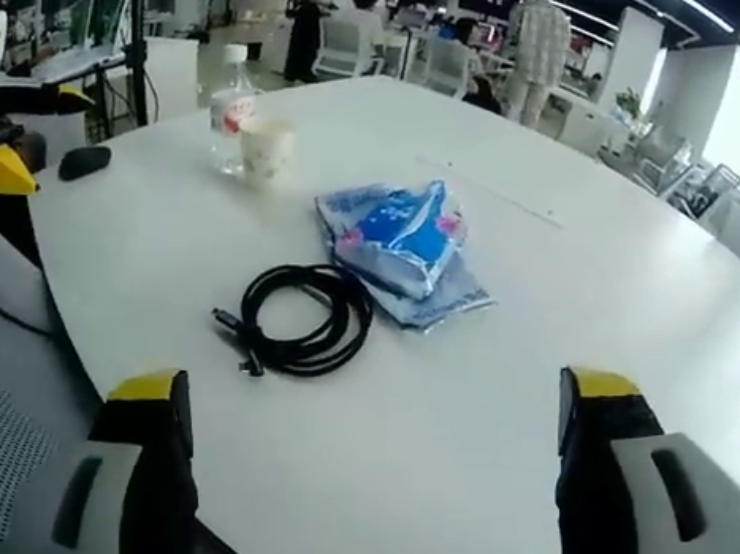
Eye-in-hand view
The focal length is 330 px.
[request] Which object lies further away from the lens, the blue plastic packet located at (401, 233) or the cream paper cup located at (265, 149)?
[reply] the cream paper cup
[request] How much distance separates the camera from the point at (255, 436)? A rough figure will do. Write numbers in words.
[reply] twenty centimetres
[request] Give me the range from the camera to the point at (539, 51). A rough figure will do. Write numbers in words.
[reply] one hundred eighty-seven centimetres
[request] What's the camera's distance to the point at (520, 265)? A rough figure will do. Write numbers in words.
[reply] thirty-nine centimetres
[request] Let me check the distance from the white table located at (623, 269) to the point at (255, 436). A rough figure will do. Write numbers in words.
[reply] fifty-four centimetres
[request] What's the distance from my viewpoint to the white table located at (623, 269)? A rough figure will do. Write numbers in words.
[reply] forty-two centimetres
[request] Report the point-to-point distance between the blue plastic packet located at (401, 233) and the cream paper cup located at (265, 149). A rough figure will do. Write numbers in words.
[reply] twenty centimetres
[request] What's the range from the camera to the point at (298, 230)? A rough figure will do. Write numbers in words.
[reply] thirty-seven centimetres
